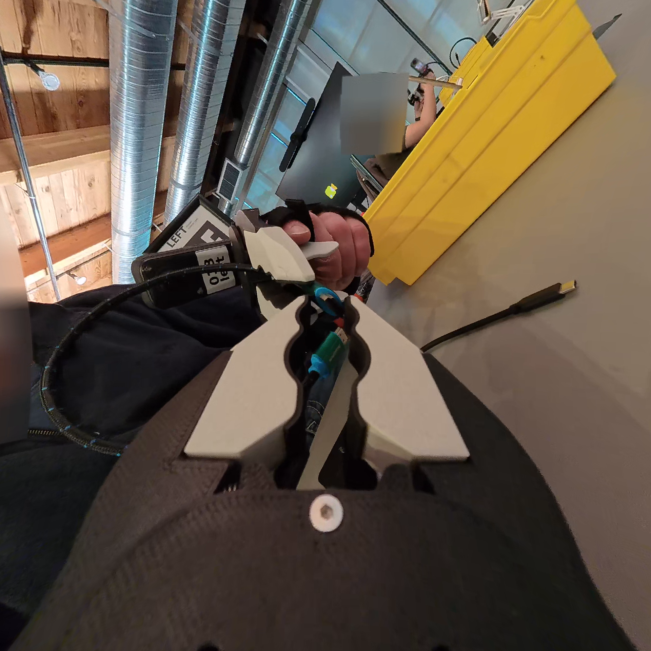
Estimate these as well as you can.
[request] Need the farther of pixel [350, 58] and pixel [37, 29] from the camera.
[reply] Pixel [350, 58].
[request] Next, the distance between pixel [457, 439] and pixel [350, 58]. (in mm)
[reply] 5526 millimetres.
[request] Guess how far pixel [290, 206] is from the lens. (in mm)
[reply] 208 millimetres.
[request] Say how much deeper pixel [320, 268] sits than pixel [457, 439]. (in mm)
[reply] 160 millimetres.
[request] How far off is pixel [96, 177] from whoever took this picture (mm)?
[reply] 3306 millimetres.
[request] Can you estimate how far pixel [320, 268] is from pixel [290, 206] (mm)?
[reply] 52 millimetres.
